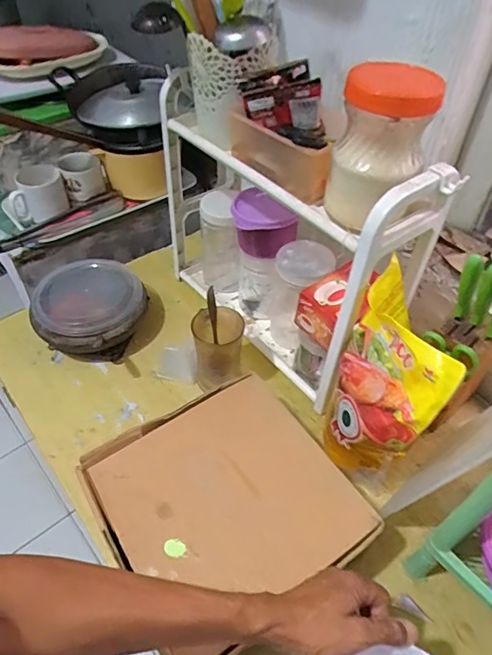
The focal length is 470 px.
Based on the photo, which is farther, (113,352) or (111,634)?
(113,352)

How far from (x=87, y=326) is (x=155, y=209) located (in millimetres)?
382

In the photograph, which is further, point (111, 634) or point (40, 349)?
point (40, 349)

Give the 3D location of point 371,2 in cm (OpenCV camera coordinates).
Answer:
(17.4, -45.1, 65.6)

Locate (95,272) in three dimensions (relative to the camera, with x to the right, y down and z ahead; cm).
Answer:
(-26.3, -9.5, 82.6)

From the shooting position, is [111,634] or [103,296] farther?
[103,296]

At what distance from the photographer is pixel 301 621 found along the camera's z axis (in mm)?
380

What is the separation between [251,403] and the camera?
25.06 inches

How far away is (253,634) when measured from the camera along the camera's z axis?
367mm

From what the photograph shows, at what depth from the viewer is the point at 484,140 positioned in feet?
2.305

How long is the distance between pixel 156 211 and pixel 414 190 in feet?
2.258

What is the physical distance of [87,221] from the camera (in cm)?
94.4

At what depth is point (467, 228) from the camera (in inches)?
30.75

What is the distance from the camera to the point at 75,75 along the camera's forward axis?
1.057 m

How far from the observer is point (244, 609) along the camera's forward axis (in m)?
0.370

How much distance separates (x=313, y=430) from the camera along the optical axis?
2.376 feet

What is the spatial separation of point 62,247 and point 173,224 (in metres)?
0.272

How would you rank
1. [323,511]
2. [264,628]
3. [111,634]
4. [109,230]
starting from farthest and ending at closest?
[109,230], [323,511], [264,628], [111,634]

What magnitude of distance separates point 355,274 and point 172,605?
36.3 cm

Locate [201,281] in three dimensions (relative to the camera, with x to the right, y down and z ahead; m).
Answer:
(-0.091, -0.094, 0.958)

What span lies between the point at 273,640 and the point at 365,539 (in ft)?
0.593

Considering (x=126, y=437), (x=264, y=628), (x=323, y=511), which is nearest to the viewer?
(x=264, y=628)

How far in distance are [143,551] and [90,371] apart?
1.161 ft
